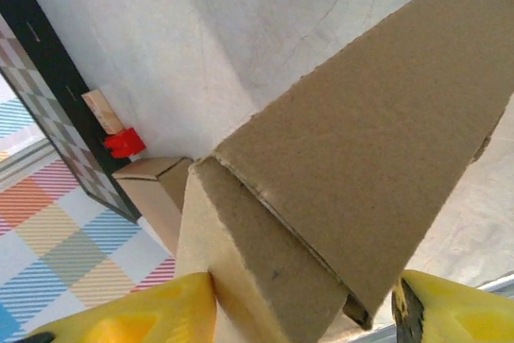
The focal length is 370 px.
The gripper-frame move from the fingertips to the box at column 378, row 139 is 17 millimeters right, 37 millimeters up and 11 millimeters forward.
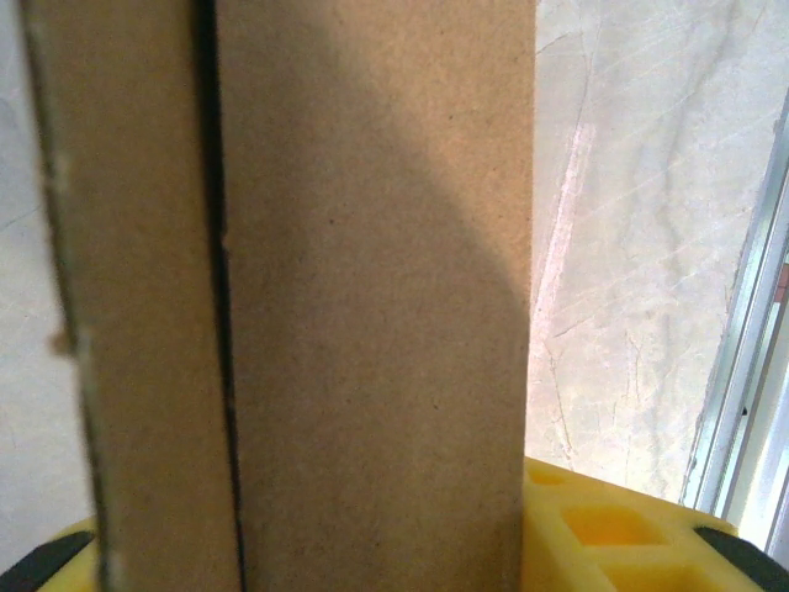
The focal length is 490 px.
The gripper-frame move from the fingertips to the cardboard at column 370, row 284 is 3 millimeters left, 47 millimeters up and 13 millimeters back.
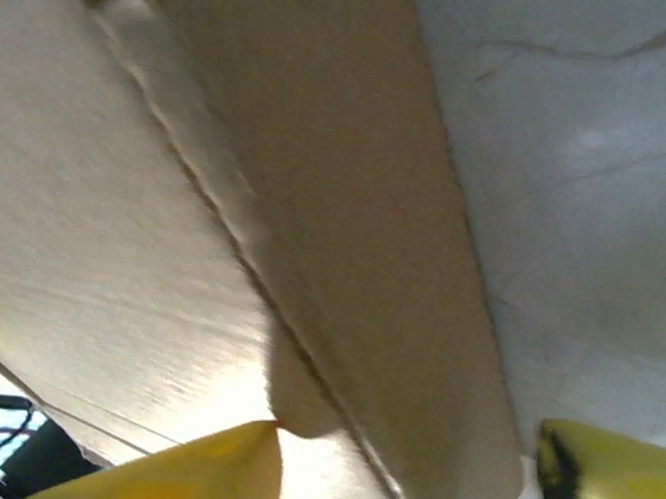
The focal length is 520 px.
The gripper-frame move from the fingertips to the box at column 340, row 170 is 8 millimeters left, 54 millimeters up and 8 millimeters back.
